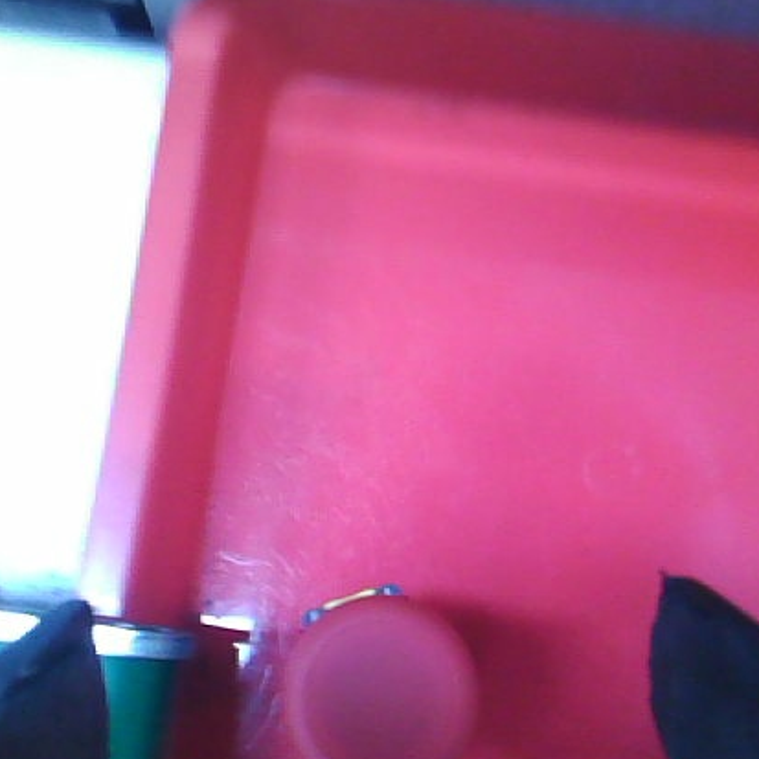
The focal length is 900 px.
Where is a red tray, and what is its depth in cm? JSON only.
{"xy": [559, 359], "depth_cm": 26.6}
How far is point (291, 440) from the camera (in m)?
0.261
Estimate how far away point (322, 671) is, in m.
0.176
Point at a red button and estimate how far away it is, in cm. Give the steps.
Pixel: (383, 699)
Opposite edges: (299, 635), (460, 755)
Apparent size = sqrt((460 - 299)**2 + (755 - 635)**2) = 201 px
Actual size ~ 3.9 cm
Depth = focal length * actual size / apparent size = 900 * 3.9 / 201 = 17.5 cm
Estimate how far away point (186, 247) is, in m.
0.249
